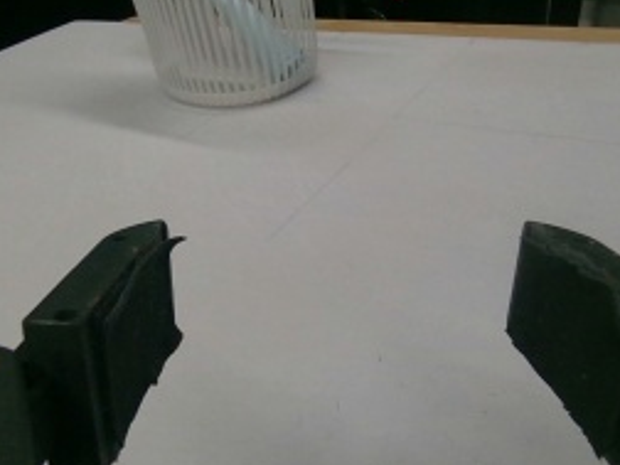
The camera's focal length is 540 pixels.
**Question:** Kindly provide the distance between the surface at x=136, y=281 and the surface at x=503, y=57.
**Answer:** It's about 36.7 centimetres.

**Question:** Can you measure the surface at x=404, y=163 to the surface at x=402, y=119?
**Answer:** It comes to 5.4 centimetres.

**Question:** What's the camera depth reading for the surface at x=503, y=57?
**Answer:** I'd estimate 38.3 centimetres.

**Question:** Need the closer of the surface at x=136, y=281 and the surface at x=47, y=136 to the camera.
**Answer:** Pretty sure it's the surface at x=136, y=281.

